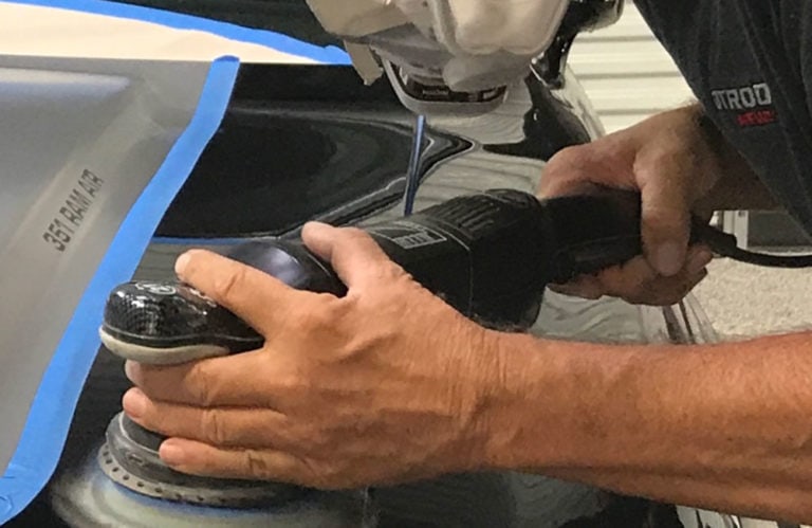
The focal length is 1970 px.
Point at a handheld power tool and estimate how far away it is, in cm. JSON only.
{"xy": [426, 242], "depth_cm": 100.6}
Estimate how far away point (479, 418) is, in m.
0.92
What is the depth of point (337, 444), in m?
0.92
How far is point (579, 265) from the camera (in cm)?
114.6
